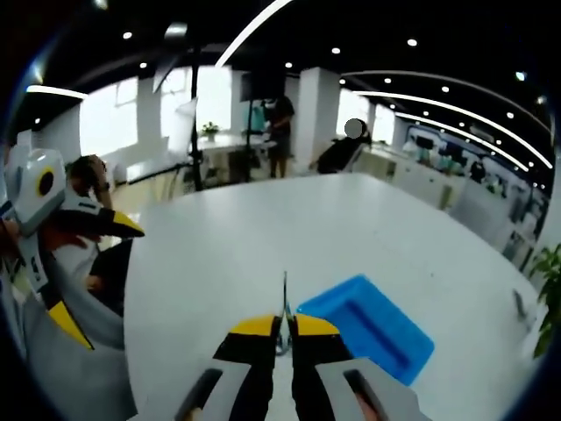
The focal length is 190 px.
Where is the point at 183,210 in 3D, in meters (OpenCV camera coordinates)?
(-0.308, -0.038, 0.512)

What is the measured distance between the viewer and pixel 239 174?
8.311 feet

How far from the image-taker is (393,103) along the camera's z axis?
3939mm

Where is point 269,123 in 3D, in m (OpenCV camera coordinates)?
(-0.176, -1.255, 2.086)

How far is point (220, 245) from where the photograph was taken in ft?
1.28

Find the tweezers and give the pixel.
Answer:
(285,303)

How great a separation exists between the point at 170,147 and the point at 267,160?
6.575ft

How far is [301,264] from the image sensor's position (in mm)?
358

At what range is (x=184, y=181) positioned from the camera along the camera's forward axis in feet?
5.84

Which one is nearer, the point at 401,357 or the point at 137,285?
the point at 401,357

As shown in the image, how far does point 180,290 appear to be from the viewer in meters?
0.27

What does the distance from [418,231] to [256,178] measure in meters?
2.20

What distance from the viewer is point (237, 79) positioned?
2967 millimetres

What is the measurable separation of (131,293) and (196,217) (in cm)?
28.6

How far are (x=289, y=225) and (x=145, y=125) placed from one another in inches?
150.46

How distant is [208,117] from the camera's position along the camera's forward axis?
123.09 inches

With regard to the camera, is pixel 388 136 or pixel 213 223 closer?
pixel 213 223

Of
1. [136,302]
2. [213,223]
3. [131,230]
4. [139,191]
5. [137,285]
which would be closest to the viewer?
[131,230]
